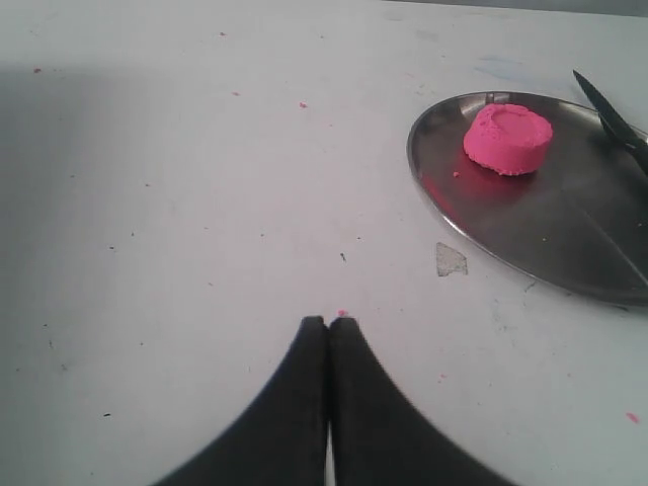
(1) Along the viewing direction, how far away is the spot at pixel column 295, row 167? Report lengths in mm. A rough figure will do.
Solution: 387 mm.
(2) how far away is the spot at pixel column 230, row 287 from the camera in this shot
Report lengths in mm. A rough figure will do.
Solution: 293 mm.
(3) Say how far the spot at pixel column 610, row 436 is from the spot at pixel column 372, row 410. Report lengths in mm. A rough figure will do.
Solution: 239 mm.
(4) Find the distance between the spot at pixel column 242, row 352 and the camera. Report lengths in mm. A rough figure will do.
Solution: 263 mm.
